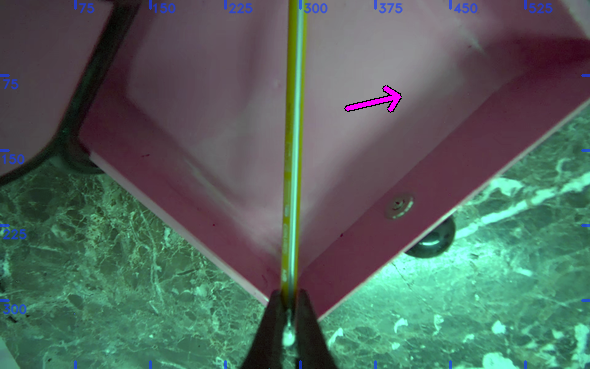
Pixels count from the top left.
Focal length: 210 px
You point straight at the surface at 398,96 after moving 5.7 cm to the right and 7.8 cm up.
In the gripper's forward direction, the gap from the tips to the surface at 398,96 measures 5.2 cm.
